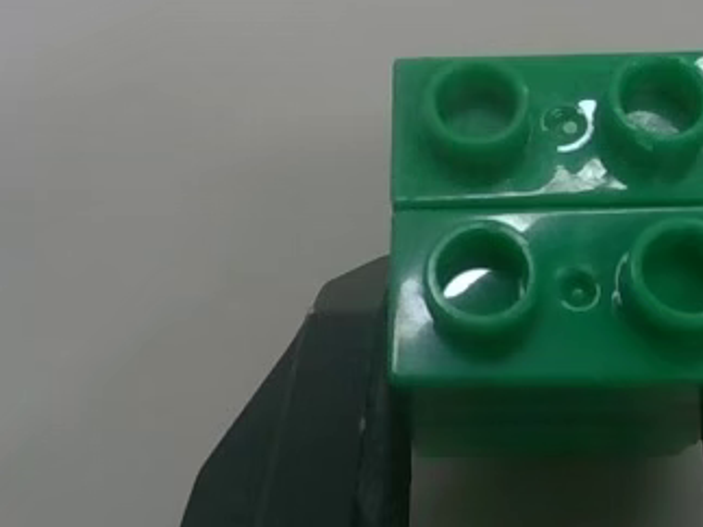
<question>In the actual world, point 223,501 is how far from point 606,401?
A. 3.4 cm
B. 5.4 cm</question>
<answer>A</answer>
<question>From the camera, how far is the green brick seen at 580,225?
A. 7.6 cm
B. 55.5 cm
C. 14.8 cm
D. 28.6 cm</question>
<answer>A</answer>
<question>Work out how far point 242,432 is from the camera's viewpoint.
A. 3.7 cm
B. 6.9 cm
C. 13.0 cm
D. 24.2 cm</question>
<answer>B</answer>
